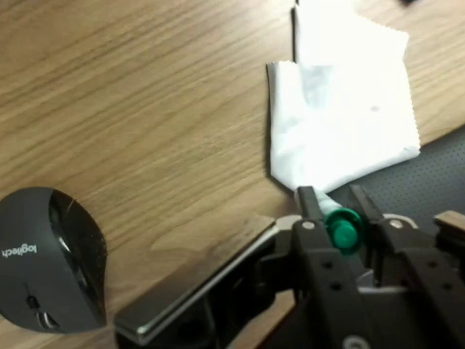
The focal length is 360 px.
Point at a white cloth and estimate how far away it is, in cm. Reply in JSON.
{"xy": [349, 106], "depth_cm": 25.4}
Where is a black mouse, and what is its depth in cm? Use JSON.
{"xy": [41, 261], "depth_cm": 21.3}
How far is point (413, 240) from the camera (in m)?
0.121
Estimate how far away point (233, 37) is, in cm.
23.9
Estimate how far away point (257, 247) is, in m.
0.115
